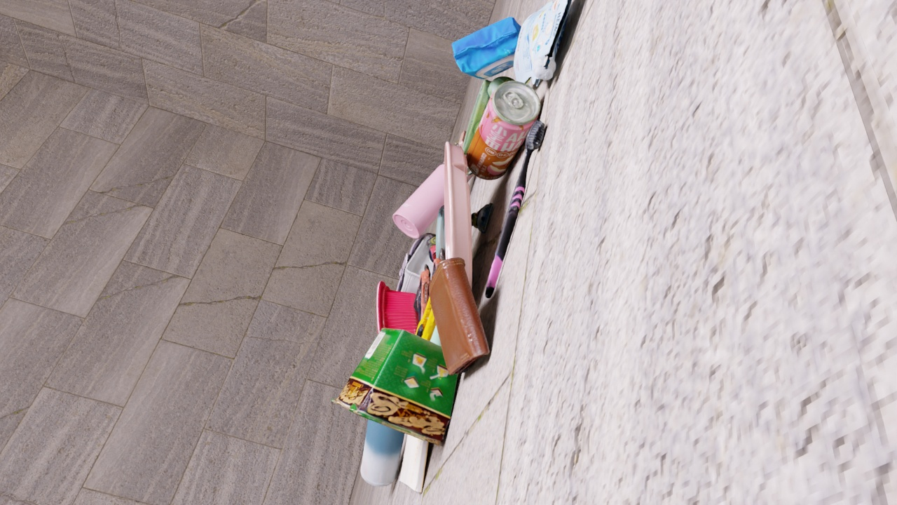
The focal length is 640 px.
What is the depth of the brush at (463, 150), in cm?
117.9
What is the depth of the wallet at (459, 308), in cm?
65.7
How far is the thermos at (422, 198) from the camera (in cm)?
123.9
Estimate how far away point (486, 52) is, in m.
0.875
